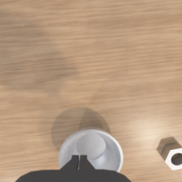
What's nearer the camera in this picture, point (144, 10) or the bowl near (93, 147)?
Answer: The closer one is point (144, 10).
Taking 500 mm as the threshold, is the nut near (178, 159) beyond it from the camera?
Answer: No
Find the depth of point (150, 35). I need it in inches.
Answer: 8.0 in or so.
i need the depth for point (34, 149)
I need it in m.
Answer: It's 0.238 m away.
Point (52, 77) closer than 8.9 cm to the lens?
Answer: No
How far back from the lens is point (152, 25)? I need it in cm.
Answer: Depth: 20.2 cm.
